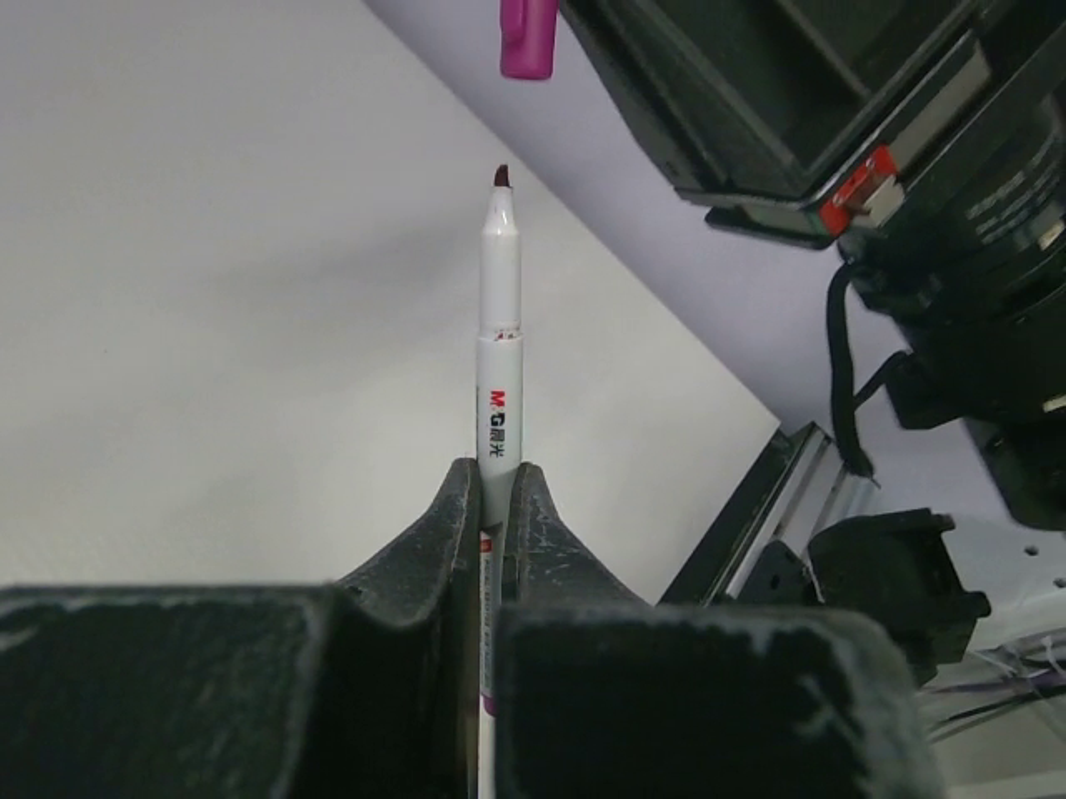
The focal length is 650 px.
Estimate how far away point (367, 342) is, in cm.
44.0
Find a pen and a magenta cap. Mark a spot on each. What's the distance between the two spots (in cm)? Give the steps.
Pen: at (502, 258), depth ≈ 12.8 cm
Magenta cap: at (520, 54), depth ≈ 13.0 cm
Offset in the image plane ≈ 4.2 cm
Depth offset = 13.0 - 12.8 = 0.2 cm
Total distance = √(offset in the image plane² + depth offset²) = √(4.2² + 0.2²) = 4.2 cm
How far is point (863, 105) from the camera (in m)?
0.131
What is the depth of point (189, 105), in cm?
48.3
